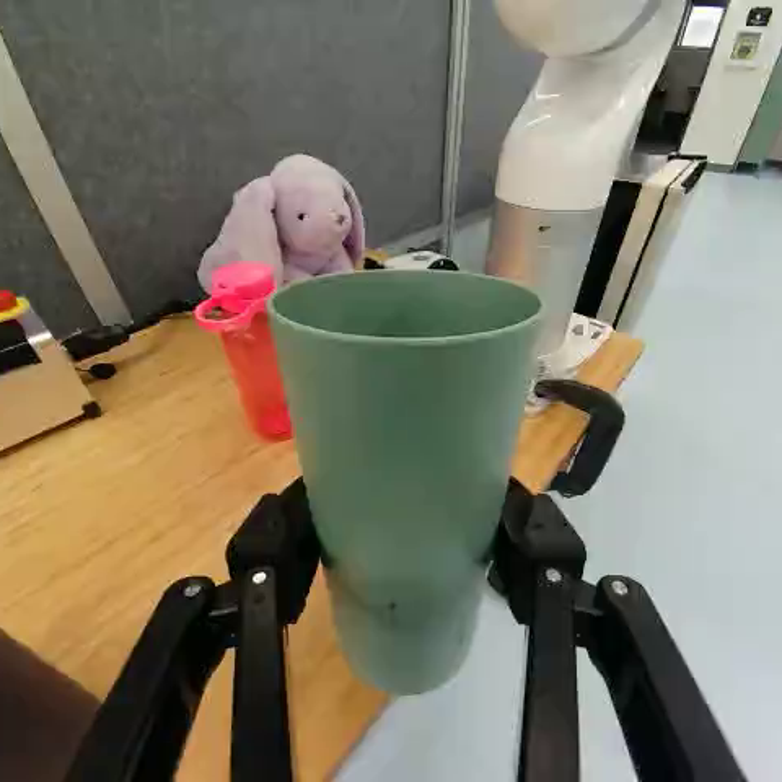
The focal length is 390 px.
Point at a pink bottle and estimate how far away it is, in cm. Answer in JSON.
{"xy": [233, 313], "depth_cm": 31.2}
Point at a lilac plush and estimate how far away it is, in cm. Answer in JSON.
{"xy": [294, 220], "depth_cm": 49.2}
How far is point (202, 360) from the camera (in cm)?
51.0
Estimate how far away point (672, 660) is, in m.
0.097
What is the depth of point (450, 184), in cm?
102.2
